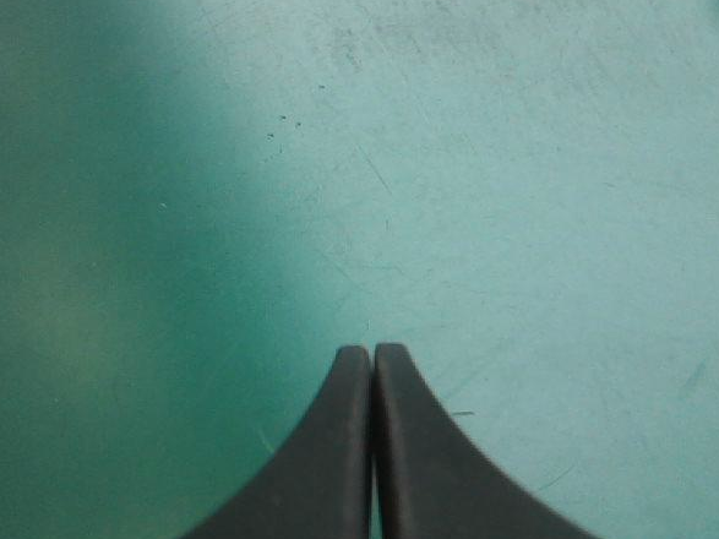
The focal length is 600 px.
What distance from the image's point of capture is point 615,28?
1.127 feet

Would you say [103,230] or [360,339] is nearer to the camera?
[360,339]

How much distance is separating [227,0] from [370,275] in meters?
0.22

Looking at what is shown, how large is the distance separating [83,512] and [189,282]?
0.11 metres

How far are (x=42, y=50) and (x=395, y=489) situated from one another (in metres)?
0.42

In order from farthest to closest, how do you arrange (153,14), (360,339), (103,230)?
1. (153,14)
2. (103,230)
3. (360,339)

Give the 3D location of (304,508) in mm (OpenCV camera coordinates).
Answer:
(-6, 26, 69)

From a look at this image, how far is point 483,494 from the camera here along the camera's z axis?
0.07m

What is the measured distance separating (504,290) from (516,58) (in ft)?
0.47

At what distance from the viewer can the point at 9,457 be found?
290 mm

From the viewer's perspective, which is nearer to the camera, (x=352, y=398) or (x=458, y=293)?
(x=352, y=398)

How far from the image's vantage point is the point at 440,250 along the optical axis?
303 millimetres

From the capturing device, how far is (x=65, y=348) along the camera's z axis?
1.010 ft

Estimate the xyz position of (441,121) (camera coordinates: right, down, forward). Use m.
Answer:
(0.046, -0.083, 0.334)

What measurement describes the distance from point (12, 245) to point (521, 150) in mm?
280

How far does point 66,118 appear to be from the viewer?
367 millimetres

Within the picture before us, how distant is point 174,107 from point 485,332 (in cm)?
22.5

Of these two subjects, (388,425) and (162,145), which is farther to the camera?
(162,145)

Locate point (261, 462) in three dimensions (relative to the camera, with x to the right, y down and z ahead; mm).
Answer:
(-43, 85, 275)

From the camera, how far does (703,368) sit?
26.6cm

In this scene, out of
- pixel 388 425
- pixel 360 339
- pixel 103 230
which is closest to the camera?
pixel 388 425

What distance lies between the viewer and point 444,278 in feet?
0.98

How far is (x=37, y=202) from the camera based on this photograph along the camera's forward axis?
34.5 cm
